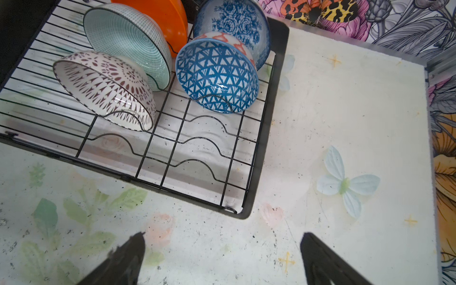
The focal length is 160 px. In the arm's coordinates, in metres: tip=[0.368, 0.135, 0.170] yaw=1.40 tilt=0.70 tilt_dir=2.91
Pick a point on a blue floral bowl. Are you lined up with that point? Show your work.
Blue floral bowl: pixel (216, 72)
Spot straight below the gripper: (216, 210)
Gap right in the image ≈ -0.002 m
Gap up in the image ≈ 0.205 m
Image right, in the arm's axes = (cos(yaw), sin(yaw)) = (cos(1.40), sin(1.40)) = (0.170, 0.985)
Image up, in the arm's axes = (-sin(yaw), cos(yaw)) = (-0.985, 0.170)
Move = gap right × image right + gap up × image up = -0.002 × (0.170, 0.985) + 0.205 × (-0.985, 0.170) = (-0.202, 0.033) m
New position = tip + move = (0.368, 0.135) + (-0.202, 0.033) = (0.166, 0.168) m
Length of the move = √((-0.202)² + 0.033²) = 0.205 m
Lined up (within 0.02 m)? 0.205 ≥ 0.02, so no
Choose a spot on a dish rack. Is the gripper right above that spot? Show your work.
Dish rack: pixel (197, 158)
Spot straight below the gripper: (216, 210)
Gap right in the image ≈ -0.031 m
Gap up in the image ≈ 0.076 m
Image right, in the arm's axes = (cos(yaw), sin(yaw)) = (cos(1.40), sin(1.40)) = (0.170, 0.985)
Image up, in the arm's axes = (-sin(yaw), cos(yaw)) = (-0.985, 0.170)
Move = gap right × image right + gap up × image up = -0.031 × (0.170, 0.985) + 0.076 × (-0.985, 0.170) = (-0.080, -0.018) m
New position = tip + move = (0.368, 0.135) + (-0.080, -0.018) = (0.288, 0.117) m
Length of the move = √((-0.080)² + (-0.018)²) = 0.082 m
Lined up (within 0.02 m)? 0.082 ≥ 0.02, so no
